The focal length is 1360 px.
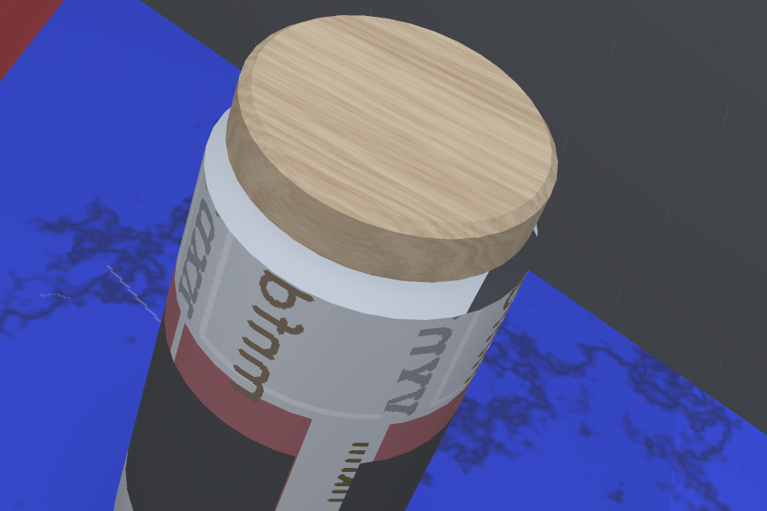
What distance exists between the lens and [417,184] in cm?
23.7

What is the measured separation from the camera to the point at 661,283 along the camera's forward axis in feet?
2.29

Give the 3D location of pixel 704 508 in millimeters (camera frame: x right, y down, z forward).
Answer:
(95, 75, 401)

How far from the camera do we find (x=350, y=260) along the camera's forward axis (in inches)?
9.27

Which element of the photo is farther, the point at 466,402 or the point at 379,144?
the point at 466,402

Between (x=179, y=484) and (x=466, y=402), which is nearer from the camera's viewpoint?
(x=179, y=484)

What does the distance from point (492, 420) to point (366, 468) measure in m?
0.13

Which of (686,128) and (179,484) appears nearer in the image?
(179,484)

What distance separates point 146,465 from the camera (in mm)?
301

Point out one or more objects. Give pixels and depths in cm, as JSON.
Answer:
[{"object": "jar", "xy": [338, 272], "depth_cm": 24.0}]

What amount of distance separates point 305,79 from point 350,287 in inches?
1.57

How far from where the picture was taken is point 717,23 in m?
0.61

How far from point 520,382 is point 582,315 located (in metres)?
0.04

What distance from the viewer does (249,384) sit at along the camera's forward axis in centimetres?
26.0

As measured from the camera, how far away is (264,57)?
0.25 meters

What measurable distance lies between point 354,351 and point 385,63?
56 millimetres

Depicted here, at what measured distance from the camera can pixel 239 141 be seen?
0.24 meters

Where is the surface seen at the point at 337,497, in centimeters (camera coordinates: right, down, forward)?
(-0.9, 5.0, 28.0)
